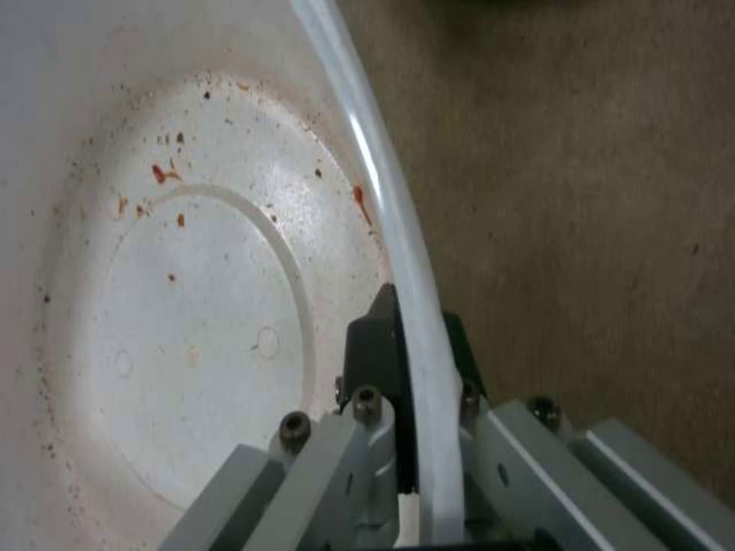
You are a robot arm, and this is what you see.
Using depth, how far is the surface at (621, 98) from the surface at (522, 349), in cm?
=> 34.3 cm
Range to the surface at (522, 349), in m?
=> 0.680 m
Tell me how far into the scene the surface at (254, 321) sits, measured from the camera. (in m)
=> 0.184 m
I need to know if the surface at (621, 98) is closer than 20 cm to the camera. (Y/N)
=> N
